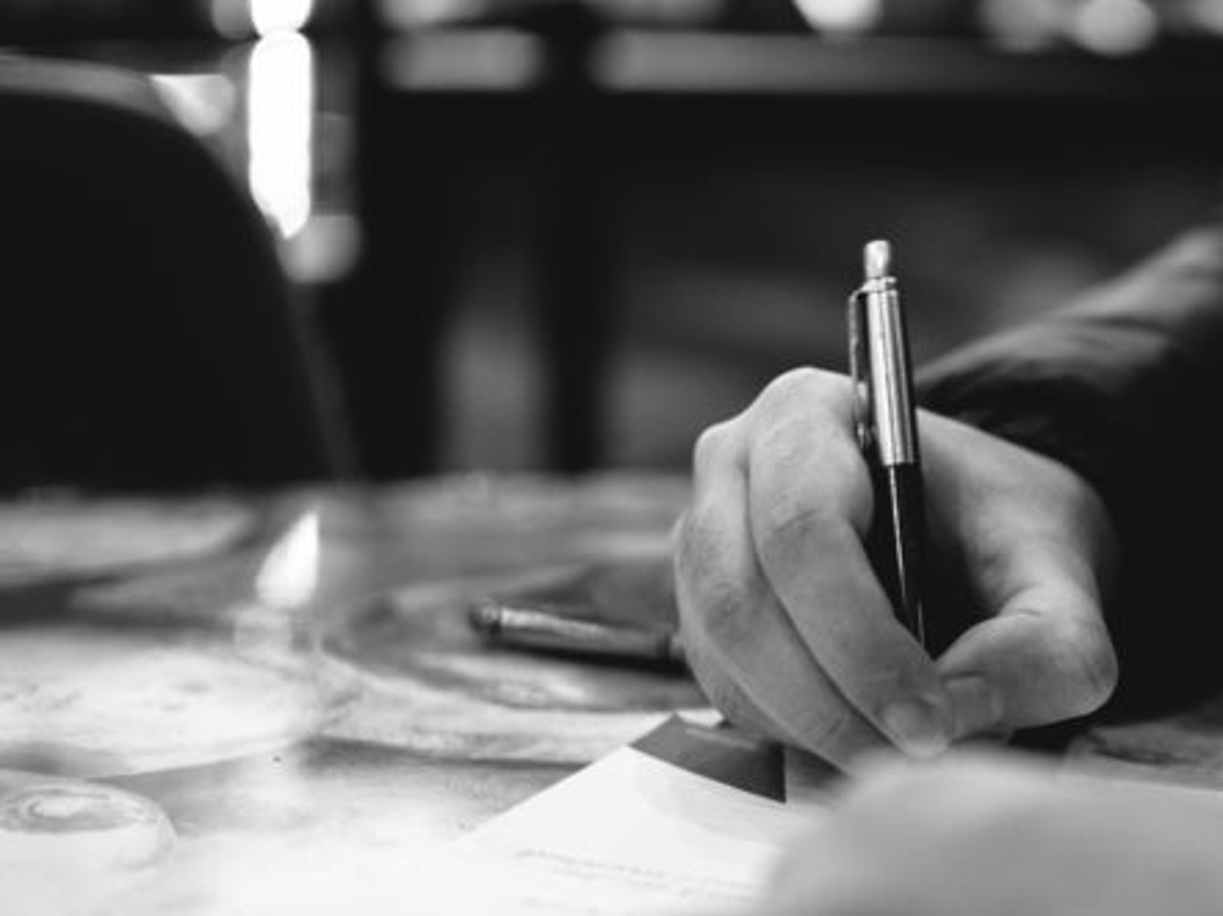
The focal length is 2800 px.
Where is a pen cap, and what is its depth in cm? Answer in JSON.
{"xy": [886, 358], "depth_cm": 81.2}
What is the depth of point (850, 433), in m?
0.824
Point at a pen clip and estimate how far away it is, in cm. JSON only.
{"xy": [861, 372], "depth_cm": 82.8}
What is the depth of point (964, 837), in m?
0.556
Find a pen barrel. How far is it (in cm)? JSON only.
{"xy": [900, 541], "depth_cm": 79.3}
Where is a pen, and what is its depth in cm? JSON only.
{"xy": [889, 433], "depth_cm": 80.6}
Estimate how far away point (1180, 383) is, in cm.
98.6
